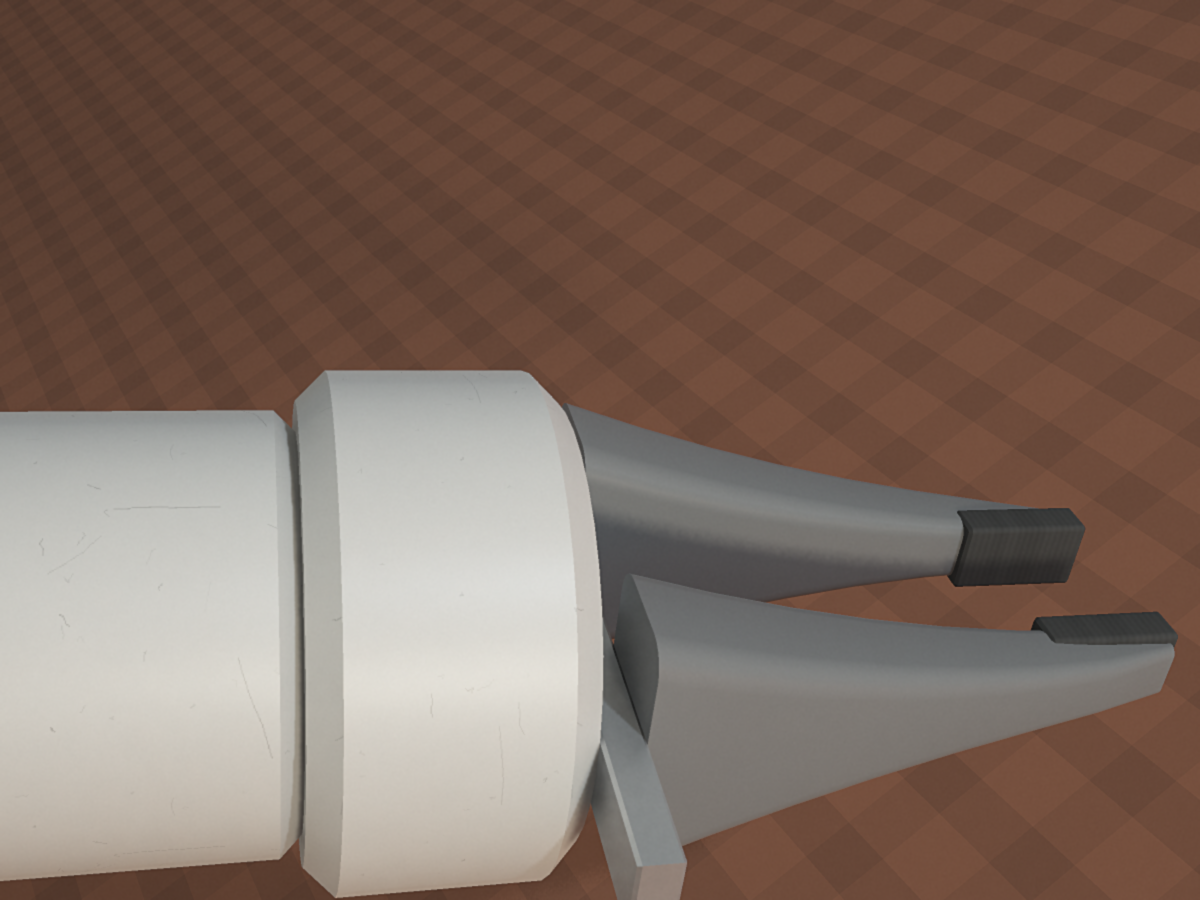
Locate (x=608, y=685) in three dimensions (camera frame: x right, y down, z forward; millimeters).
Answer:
(1, 31, 190)

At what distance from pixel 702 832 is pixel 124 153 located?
67.2 cm

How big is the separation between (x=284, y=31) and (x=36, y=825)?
2.318 ft

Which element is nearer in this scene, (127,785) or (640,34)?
(127,785)

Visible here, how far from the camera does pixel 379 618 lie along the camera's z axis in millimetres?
168

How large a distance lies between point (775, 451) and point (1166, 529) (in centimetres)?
11.4

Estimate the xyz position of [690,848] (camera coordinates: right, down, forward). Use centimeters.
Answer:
(2.2, 9.5, 34.0)

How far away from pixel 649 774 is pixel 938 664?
4.7 centimetres

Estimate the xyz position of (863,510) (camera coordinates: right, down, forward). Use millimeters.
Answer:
(43, 10, 231)

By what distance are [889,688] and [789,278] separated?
0.30m

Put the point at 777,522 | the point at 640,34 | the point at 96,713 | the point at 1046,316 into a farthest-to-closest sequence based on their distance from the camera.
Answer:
the point at 640,34 → the point at 1046,316 → the point at 777,522 → the point at 96,713

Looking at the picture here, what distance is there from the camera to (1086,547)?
358 mm

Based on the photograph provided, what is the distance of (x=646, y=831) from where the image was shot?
6.61 inches

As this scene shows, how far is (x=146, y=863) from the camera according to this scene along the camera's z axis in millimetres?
182

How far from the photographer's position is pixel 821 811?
33.4cm

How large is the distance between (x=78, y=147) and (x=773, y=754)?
2.364ft

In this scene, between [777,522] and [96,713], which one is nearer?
[96,713]

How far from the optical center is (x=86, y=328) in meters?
0.65

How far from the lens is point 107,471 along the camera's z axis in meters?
0.18

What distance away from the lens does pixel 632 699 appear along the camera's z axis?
18.8cm

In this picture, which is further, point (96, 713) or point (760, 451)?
point (760, 451)

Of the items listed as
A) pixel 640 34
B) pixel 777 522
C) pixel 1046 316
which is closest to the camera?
pixel 777 522

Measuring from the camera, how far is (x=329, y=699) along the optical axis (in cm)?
16.8
